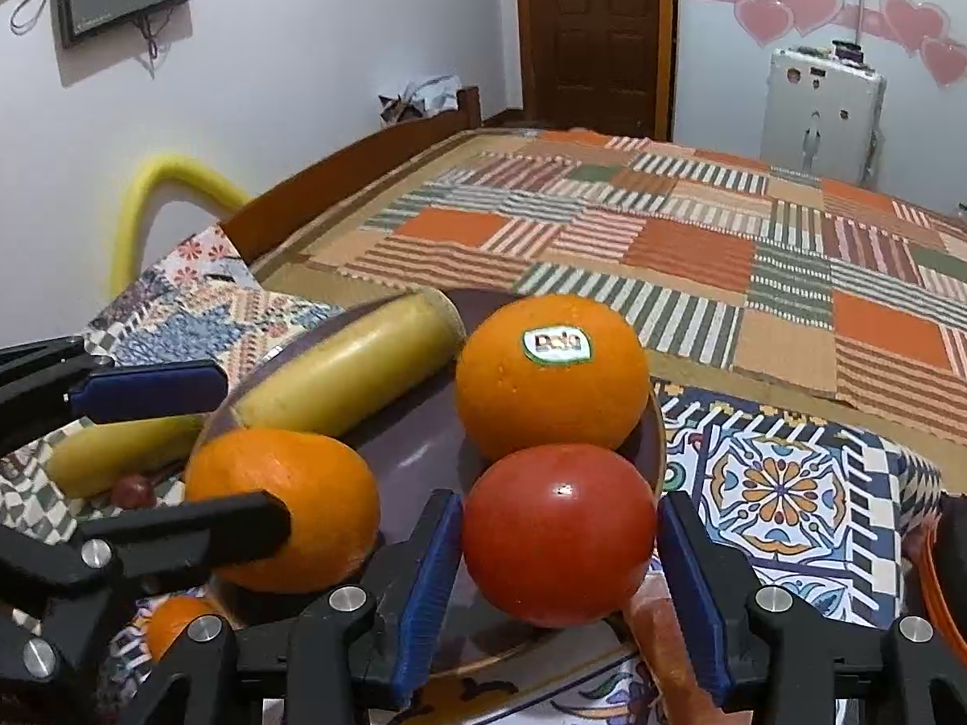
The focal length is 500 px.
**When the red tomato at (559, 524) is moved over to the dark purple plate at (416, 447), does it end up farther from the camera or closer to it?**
farther

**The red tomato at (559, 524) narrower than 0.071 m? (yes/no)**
yes

